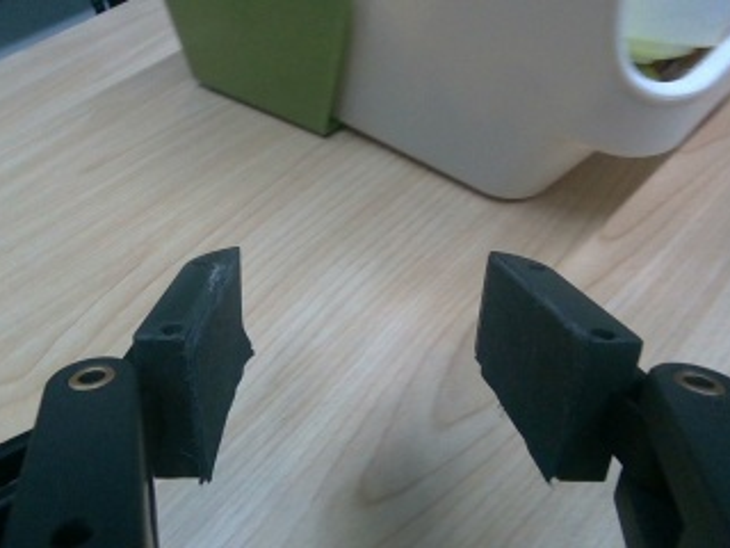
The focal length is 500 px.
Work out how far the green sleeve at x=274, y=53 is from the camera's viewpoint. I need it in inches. 8.7 inches
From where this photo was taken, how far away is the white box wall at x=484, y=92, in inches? 6.4 inches
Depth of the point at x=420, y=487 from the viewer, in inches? 5.0 inches
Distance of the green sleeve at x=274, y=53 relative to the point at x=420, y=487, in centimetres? 18.9 centimetres
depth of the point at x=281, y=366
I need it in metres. 0.156 metres
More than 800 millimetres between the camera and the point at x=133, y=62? no
